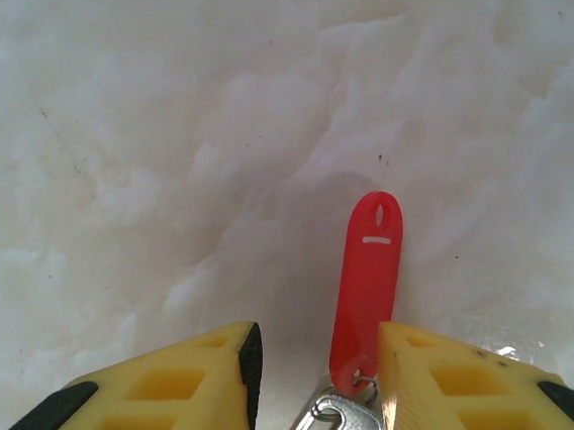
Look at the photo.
required lateral move for the red key tag at (374, 232): Right.
vertical error from the tool axis to the red key tag at (374, 232), wrist view: Up 2 cm.
